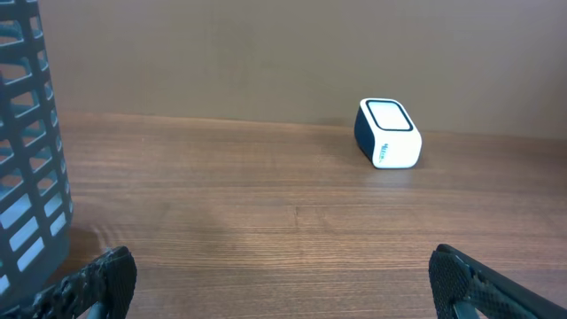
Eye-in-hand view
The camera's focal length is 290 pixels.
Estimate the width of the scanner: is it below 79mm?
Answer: no
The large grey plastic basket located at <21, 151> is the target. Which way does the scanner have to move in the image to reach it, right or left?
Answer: left
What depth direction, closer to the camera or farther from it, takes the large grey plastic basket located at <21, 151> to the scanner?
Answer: farther
